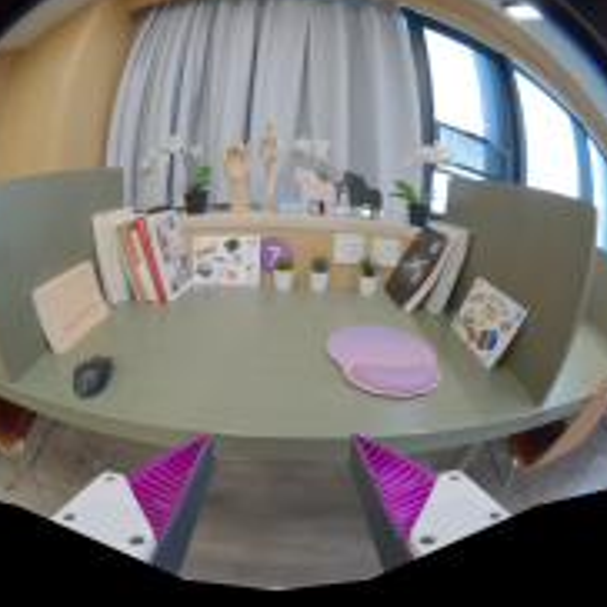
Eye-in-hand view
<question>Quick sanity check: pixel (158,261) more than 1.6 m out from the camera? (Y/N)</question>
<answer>N.</answer>
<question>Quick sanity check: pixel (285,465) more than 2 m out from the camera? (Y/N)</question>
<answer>N.</answer>
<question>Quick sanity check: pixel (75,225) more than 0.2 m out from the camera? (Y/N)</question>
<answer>Y.</answer>
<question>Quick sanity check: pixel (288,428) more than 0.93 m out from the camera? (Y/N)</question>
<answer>N.</answer>
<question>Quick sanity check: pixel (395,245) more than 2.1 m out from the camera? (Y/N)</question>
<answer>N.</answer>
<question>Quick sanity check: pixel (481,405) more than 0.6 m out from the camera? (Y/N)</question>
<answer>N.</answer>
